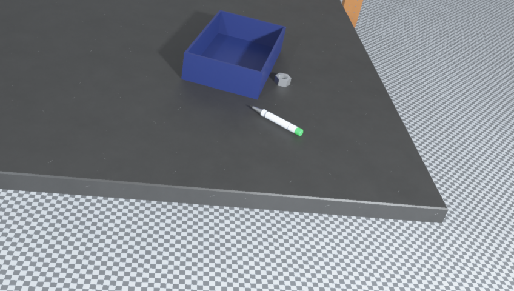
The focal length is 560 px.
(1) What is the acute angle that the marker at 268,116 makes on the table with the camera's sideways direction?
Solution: 36°
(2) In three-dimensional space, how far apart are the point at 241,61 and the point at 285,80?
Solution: 10.4 centimeters
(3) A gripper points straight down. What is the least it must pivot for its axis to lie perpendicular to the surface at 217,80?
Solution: 90°
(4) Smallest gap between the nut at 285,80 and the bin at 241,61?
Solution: 1.4 centimeters
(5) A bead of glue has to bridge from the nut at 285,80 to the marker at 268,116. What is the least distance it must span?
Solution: 10.4 centimeters
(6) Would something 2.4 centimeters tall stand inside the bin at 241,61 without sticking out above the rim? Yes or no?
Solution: yes
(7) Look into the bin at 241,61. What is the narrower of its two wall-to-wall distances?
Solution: 12.9 centimeters
